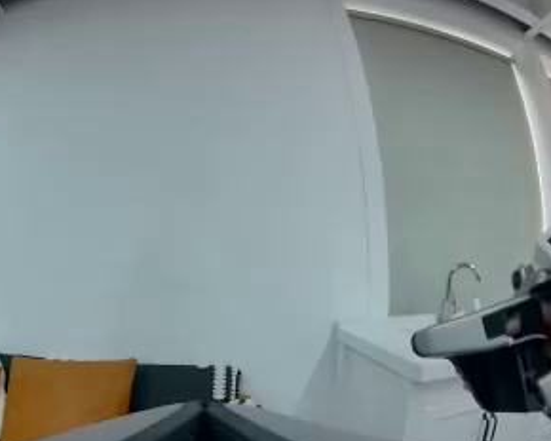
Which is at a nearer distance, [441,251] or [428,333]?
[428,333]

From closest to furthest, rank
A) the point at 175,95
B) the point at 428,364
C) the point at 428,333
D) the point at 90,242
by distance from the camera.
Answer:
the point at 428,333 < the point at 428,364 < the point at 90,242 < the point at 175,95

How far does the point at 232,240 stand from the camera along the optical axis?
43.54 inches

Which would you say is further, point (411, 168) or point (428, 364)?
point (411, 168)

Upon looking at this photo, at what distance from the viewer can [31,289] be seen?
0.889 m

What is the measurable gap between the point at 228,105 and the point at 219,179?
0.335m

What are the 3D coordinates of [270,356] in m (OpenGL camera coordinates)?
(-0.001, -0.529, -1.060)

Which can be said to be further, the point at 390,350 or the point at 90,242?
the point at 90,242

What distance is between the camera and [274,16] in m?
1.338

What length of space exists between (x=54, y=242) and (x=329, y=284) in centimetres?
115.4

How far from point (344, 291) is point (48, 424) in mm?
1209

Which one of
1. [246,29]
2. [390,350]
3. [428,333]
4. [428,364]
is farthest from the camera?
[246,29]

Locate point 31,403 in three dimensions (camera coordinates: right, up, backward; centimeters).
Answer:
(-81.1, -62.3, -62.0)

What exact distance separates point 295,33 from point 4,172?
1.524 m

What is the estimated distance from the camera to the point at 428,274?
129.4 cm

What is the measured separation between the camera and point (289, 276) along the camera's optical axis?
3.705 feet

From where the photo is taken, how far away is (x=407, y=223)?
1.314 meters

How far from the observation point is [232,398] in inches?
35.88

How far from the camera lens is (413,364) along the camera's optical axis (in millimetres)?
680

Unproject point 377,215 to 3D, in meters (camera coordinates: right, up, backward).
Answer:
(0.431, 0.025, -1.254)

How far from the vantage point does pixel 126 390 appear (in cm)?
78.1

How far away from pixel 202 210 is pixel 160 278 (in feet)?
1.038

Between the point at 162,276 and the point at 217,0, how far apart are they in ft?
4.511
